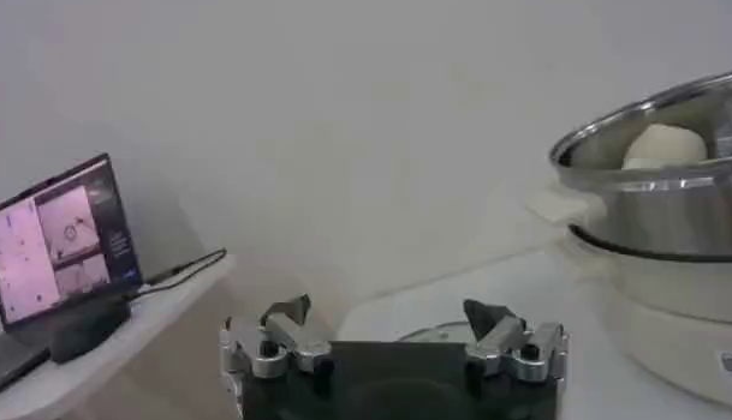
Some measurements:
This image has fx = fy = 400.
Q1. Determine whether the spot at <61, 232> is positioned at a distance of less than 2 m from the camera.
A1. yes

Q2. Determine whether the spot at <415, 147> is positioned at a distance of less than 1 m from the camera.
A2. yes

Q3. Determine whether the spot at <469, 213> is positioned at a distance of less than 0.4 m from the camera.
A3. no

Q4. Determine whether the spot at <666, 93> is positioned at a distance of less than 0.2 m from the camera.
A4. no

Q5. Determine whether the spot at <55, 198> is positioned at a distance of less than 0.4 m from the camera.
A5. no

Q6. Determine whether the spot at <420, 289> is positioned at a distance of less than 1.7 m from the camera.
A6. yes

